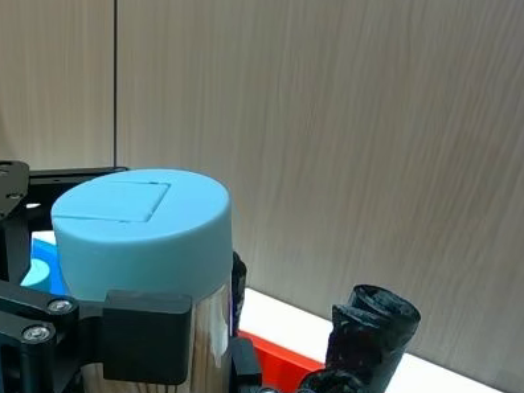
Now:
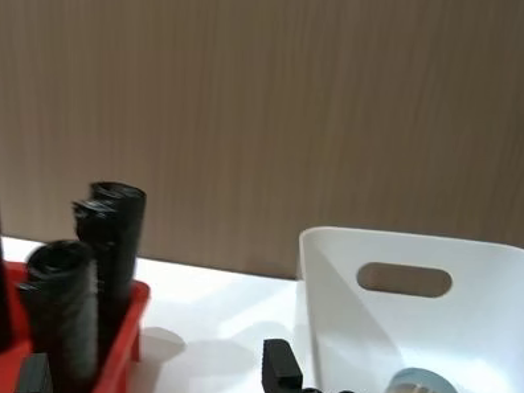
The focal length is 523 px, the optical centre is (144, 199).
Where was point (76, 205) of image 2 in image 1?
[336, 310]
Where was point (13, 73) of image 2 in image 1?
[262, 122]
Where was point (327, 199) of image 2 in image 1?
out of view
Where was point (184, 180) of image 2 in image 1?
[437, 269]
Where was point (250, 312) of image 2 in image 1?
out of view
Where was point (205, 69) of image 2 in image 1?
[497, 155]
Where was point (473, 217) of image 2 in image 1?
out of view
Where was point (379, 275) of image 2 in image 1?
out of view
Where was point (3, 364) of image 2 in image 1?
out of view
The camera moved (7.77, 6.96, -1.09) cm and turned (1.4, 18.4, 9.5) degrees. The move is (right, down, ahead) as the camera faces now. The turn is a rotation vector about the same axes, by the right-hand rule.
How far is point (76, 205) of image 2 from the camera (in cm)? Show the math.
Match in image 1: (336, 310)
Lens distortion: small
Without the rotation = (336, 310) rotated by (-1.4, -18.4, -9.5) degrees = (177, 298)
Shift in x = 177 - 76 = 101 px
Pixels from centre = 177 - 144 = 33 px
Depth = (focal length × move right - pixels from centre × move ahead) / shift = (523 × 7.77 - 33 × (-1.09)) / 101 = (4063.71 - (-35.97)) / 101 = 4099.68 / 101 = 40.6 cm
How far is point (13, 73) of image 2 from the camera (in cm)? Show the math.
Match in image 1: (262, 122)
Lens distortion: small
Without the rotation = (262, 122) rotated by (-1.4, -18.4, -9.5) degrees = (80, 132)
Shift in x = 80 - 13 = 67 px
Pixels from centre = 80 - 144 = -64 px
Depth = (focal length × move right - pixels from centre × move ahead) / shift = (523 × 7.77 - (-64) × (-1.09)) / 67 = (4063.71 - 69.76) / 67 = 3993.95 / 67 = 59.6 cm
